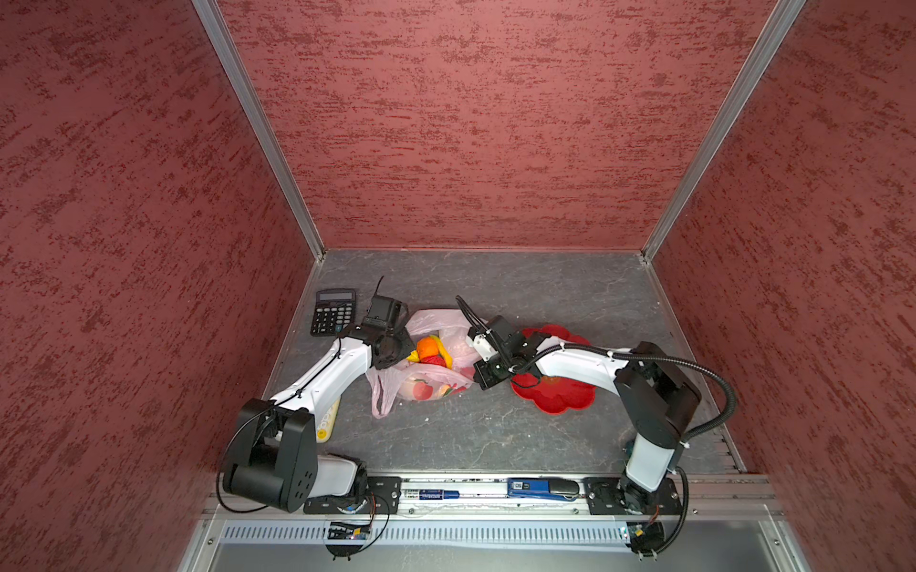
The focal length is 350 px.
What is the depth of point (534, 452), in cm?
81.9
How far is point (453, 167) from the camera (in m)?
1.007
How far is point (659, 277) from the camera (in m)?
1.230
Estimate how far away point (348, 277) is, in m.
1.161
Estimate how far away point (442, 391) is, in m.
0.884
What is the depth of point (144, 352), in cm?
59.9
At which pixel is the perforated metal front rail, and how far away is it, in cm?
(385, 532), 71.5 cm
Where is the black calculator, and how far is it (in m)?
(335, 311), 1.042 m
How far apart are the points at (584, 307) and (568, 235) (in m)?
0.278
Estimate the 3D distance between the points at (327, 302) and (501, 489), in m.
0.708
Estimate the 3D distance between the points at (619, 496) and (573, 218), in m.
0.796
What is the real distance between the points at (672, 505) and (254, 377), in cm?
104.6
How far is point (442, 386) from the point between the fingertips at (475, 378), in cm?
8.6
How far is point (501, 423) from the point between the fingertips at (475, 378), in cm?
12.5
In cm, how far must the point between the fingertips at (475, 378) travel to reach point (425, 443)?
19.4
